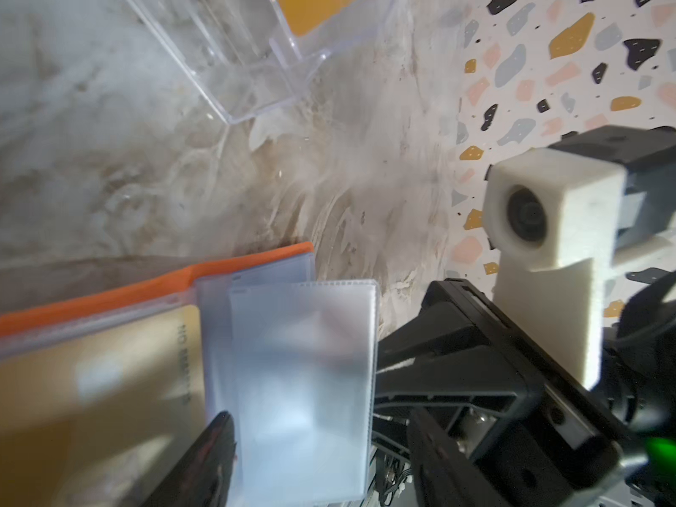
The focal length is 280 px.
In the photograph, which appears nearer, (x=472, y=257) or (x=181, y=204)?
(x=181, y=204)

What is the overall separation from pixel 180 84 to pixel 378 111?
165 mm

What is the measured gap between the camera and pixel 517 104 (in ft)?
1.78

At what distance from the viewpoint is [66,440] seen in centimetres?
6.0

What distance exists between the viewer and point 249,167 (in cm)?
11.9

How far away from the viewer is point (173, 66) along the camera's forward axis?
0.09m

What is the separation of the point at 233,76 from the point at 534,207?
115mm

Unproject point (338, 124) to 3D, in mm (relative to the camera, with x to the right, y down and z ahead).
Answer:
(0, -73, 177)

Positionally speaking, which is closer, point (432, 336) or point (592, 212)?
point (592, 212)

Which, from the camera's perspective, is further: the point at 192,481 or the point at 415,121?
the point at 415,121

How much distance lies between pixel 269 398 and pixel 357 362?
3.6 centimetres

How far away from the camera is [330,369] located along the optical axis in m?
0.10

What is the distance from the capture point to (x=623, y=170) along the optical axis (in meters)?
0.08

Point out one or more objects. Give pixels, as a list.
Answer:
- transparent acrylic stand (254,74)

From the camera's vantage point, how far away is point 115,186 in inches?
3.04

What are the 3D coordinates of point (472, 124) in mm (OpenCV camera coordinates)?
(258, -231, 579)

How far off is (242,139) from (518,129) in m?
0.59

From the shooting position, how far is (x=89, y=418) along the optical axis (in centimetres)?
6.3
